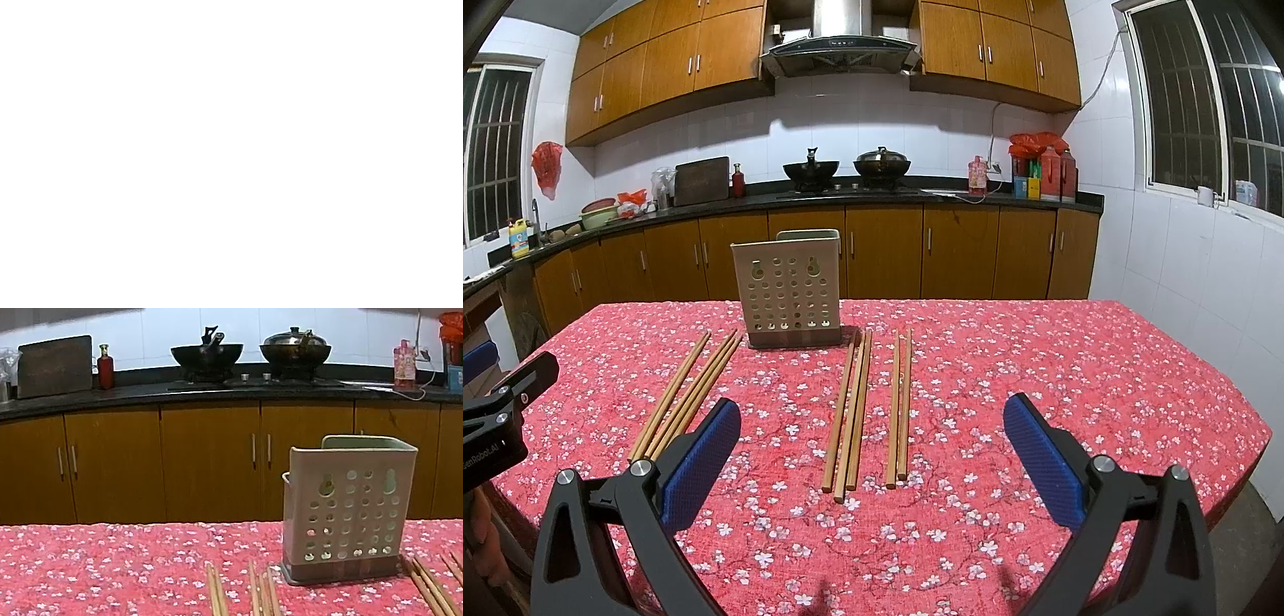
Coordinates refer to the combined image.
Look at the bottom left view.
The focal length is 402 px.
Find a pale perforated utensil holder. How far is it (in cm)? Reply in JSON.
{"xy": [350, 512], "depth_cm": 38.7}
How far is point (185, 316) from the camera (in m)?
1.865
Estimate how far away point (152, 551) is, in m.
0.500
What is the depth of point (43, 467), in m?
1.539
